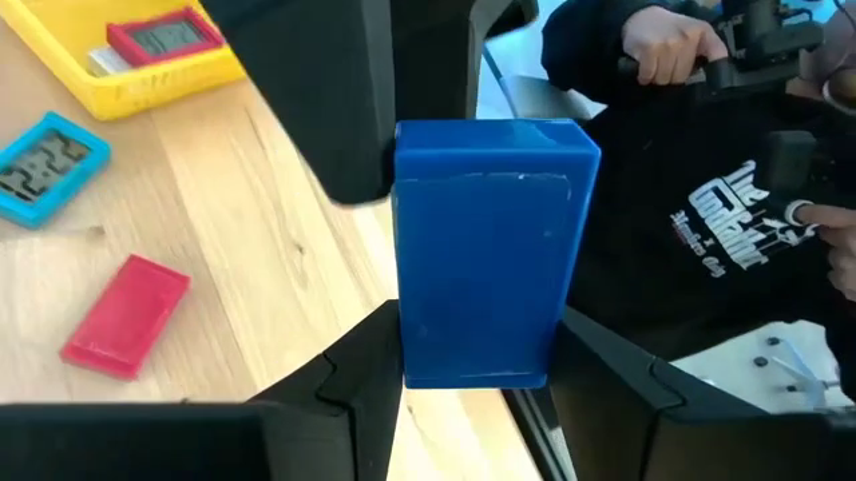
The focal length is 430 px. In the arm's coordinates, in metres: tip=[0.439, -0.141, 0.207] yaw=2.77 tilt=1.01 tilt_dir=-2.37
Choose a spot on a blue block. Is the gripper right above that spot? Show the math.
Blue block: at (494, 250)
Where the gripper would land: (472, 320)
Offset right in the image ≈ -0.017 m (measured parallel to the ground, though from here the point appears right of the landing spot)
Offset up in the image ≈ 0.001 m
Image right, in the arm's axes = (cos(yaw), sin(yaw)) = (cos(2.77), sin(2.77)) = (-0.932, 0.363)
Image up, in the arm's axes = (-sin(yaw), cos(yaw)) = (-0.363, -0.932)
Move = offset right * image right + offset up * image up = -0.017 * (-0.932, 0.363) + 0.001 * (-0.363, -0.932) = (0.015, -0.007) m
Target = tip + move = (0.439, -0.141) + (0.015, -0.007) = (0.454, -0.148) m
Length of the move = sqrt(0.015^2 + (-0.007)^2) = 0.017 m
Lined up (within 0.02 m)? 0.017 < 0.02, so yes
